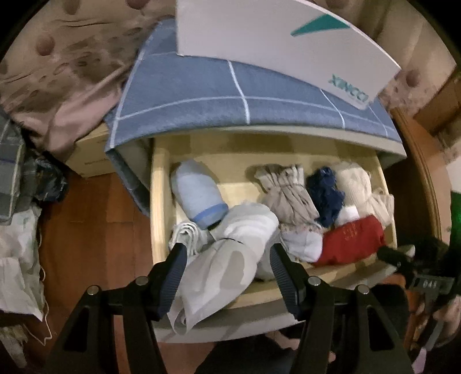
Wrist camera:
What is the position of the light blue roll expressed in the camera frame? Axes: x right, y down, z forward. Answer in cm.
(-4.3, -0.8, 23.8)
